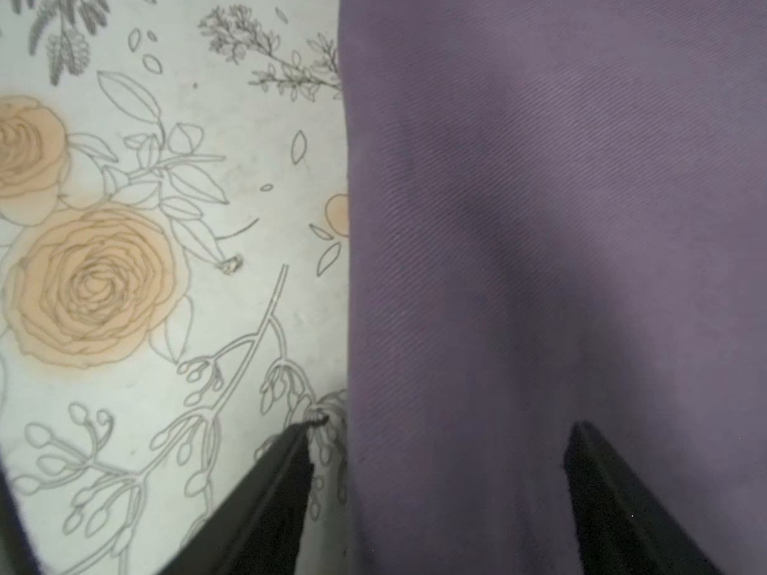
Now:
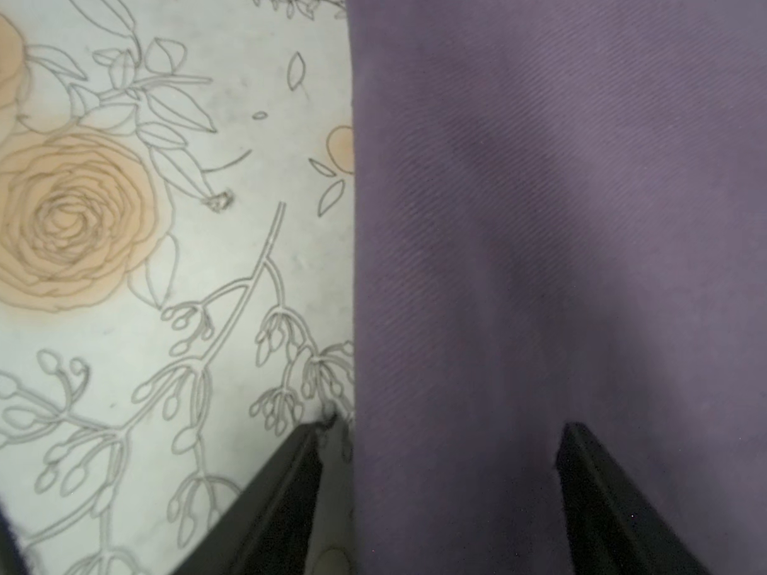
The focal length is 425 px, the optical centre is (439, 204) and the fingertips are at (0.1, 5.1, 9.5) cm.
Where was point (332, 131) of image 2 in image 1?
[330, 199]
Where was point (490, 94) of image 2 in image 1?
[468, 165]
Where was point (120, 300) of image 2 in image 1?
[142, 356]
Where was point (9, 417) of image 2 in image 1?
[42, 464]
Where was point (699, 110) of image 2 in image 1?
[657, 174]
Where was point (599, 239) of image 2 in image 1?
[568, 293]
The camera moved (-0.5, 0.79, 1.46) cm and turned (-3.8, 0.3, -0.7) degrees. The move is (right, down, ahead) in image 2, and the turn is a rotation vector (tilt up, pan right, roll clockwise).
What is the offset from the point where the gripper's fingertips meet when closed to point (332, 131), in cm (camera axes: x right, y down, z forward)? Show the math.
Match in image 1: (330, 199)
Lens distortion: small, but non-square pixels can throw off triangulation
Estimated depth ≈ 11.4 cm
Right of the camera ≈ -2.9 cm
Down from the camera ≈ -1.8 cm
Offset = (right, down, depth) - fingertips = (-2.9, -1.8, 11.4) - (0.1, 5.1, 9.5) = (-3.0, -6.9, 1.9) cm
Between the fingers? no
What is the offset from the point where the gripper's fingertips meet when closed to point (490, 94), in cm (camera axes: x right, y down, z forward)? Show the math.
Match in image 1: (468, 165)
Lens distortion: small, but non-square pixels can throw off triangulation
Estimated depth ≈ 11.1 cm
Right of the camera ≈ 1.3 cm
Down from the camera ≈ -2.7 cm
Offset = (right, down, depth) - fingertips = (1.3, -2.7, 11.1) - (0.1, 5.1, 9.5) = (1.2, -7.8, 1.6) cm
Between the fingers? no
